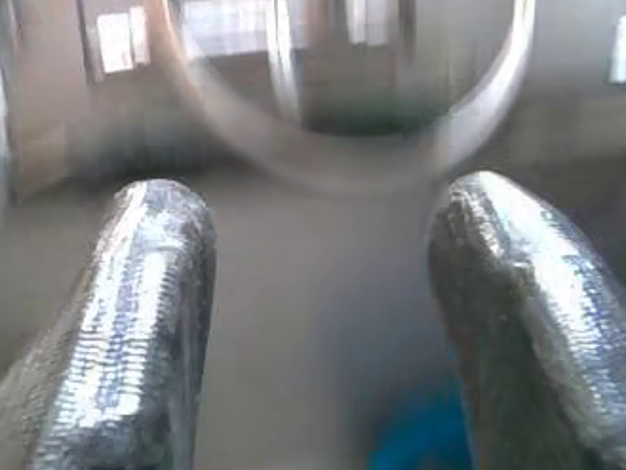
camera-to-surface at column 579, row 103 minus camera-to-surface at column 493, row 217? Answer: 39.3 cm
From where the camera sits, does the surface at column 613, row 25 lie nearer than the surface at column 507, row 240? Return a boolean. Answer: false
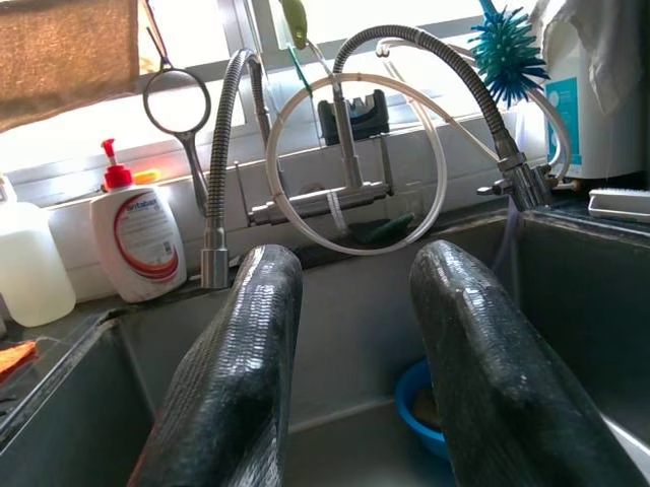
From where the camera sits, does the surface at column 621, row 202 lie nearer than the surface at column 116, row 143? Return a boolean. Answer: true
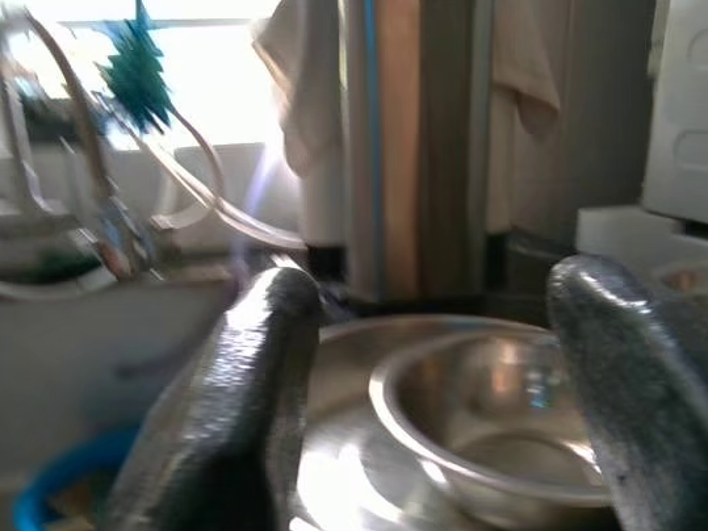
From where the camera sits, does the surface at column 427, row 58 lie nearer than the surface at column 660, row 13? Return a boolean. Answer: true
